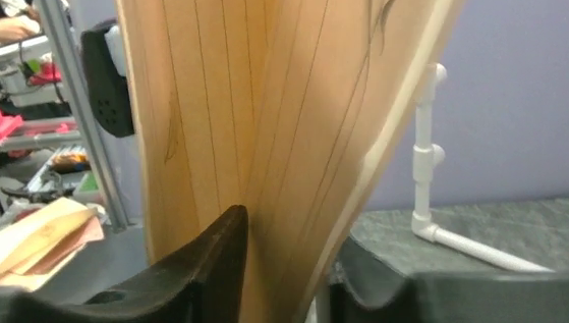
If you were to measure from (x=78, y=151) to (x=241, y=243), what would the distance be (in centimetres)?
122.9

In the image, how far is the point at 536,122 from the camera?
2.762 feet

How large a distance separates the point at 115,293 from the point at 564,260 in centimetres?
85.3

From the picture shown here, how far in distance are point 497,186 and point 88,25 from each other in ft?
2.818

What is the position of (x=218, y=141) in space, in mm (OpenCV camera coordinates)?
(-23, -7, 153)

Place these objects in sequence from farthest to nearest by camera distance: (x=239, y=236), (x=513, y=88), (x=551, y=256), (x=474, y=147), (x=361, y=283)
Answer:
(x=474, y=147)
(x=513, y=88)
(x=551, y=256)
(x=239, y=236)
(x=361, y=283)

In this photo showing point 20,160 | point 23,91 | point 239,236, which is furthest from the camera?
point 20,160

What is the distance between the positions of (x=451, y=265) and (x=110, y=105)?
59.9 centimetres

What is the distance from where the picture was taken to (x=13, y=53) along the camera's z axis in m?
0.864

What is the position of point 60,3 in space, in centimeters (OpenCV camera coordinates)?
(-36.2, -25.5, 71.9)

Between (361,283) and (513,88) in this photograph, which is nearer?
(361,283)

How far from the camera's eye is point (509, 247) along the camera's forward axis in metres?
0.782

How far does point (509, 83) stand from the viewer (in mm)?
802

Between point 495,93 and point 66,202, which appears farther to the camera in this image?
point 66,202

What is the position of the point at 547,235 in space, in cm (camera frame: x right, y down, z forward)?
(48.6, 13.8, 79.9)

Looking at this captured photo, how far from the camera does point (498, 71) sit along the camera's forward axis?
79.1cm

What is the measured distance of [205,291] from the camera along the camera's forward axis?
0.082 metres

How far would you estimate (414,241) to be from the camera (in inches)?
32.17

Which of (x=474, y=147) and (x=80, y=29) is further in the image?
(x=474, y=147)

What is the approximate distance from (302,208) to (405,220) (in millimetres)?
799

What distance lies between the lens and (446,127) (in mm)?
843

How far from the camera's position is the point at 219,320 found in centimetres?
9.6

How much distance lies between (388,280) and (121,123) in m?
0.487
